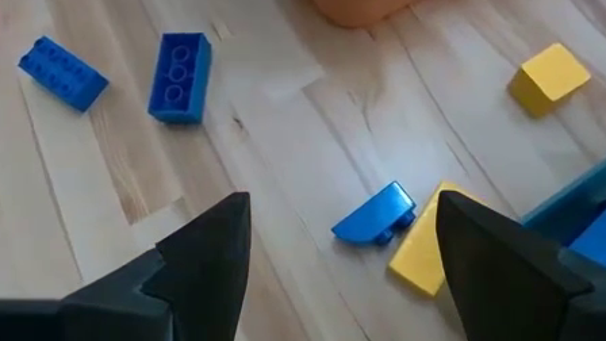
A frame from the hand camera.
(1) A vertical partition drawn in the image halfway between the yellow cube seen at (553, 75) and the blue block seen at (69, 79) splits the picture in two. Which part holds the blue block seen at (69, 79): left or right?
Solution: left
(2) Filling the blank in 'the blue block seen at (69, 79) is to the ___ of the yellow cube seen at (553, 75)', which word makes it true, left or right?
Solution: left
